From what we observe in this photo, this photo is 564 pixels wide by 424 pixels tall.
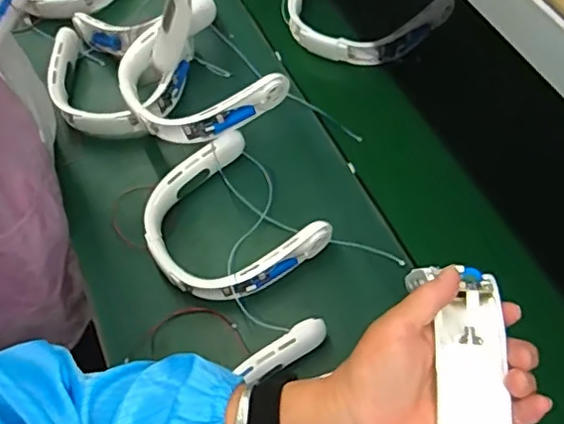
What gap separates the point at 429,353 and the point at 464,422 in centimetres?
4.4

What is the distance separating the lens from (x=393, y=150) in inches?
37.88

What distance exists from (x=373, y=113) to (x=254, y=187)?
0.253 metres

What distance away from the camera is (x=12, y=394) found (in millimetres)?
326

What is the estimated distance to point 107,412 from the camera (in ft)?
1.308

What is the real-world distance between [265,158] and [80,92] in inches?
12.86

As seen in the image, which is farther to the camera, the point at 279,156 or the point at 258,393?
the point at 279,156

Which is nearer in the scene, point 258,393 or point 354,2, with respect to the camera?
point 258,393

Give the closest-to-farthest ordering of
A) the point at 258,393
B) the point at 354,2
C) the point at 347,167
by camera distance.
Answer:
1. the point at 258,393
2. the point at 347,167
3. the point at 354,2

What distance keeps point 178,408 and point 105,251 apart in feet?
1.814

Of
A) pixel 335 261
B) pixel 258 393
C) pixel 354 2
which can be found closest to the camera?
pixel 258 393

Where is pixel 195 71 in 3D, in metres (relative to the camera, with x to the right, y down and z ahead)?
(-0.147, -0.237, 0.997)

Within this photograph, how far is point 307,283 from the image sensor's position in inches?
31.44

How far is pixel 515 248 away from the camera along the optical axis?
89.4cm

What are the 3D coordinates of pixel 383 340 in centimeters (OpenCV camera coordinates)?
(6.2, 7.8, 36.4)

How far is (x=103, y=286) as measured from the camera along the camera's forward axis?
88.6 centimetres

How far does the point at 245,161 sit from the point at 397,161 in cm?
25.2

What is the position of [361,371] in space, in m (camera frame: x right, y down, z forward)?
(0.048, 0.096, 0.359)

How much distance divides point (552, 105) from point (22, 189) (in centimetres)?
71.7

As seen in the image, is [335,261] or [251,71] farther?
[251,71]

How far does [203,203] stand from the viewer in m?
0.846

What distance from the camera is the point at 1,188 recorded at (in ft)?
2.169

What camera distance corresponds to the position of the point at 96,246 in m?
0.889
